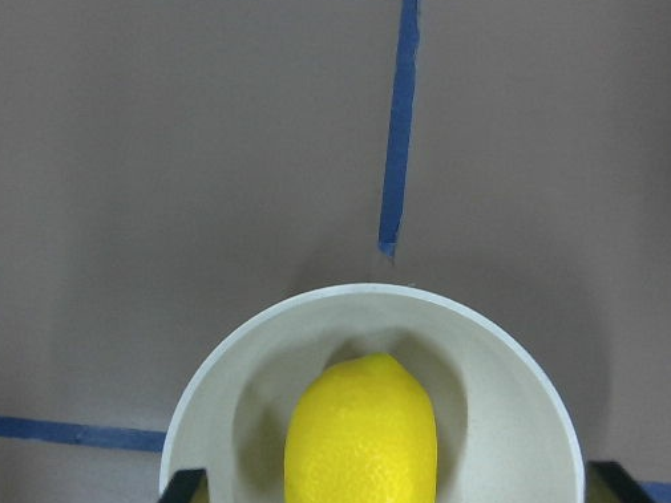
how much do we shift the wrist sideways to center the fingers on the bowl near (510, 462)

5.6 centimeters to the right

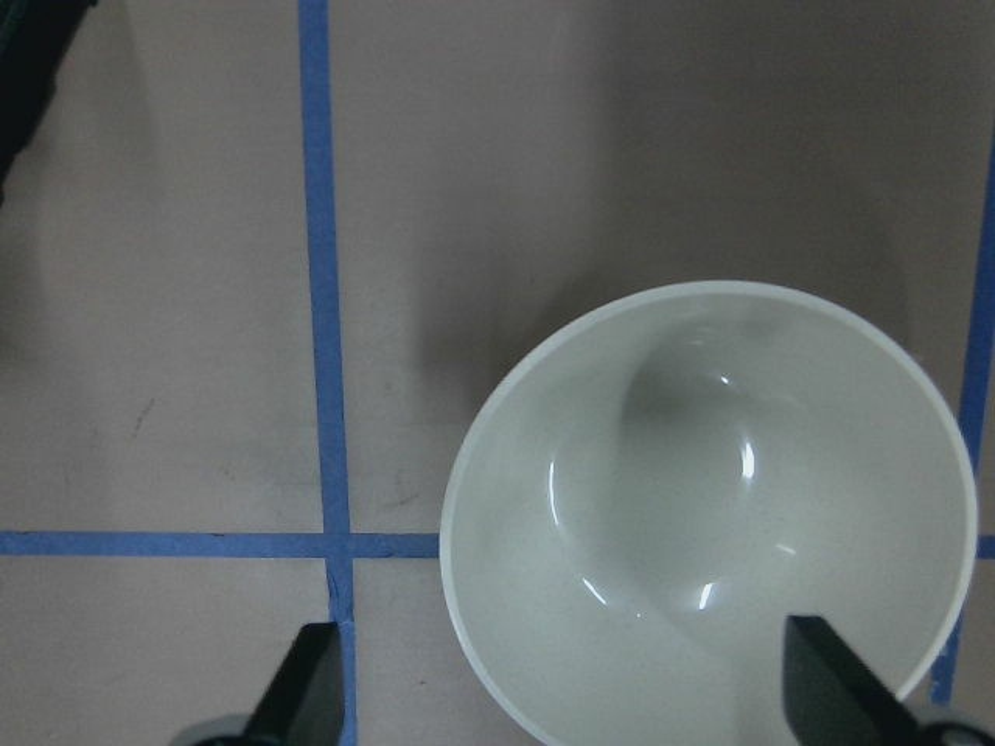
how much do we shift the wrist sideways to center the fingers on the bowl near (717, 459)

6.7 centimeters to the right

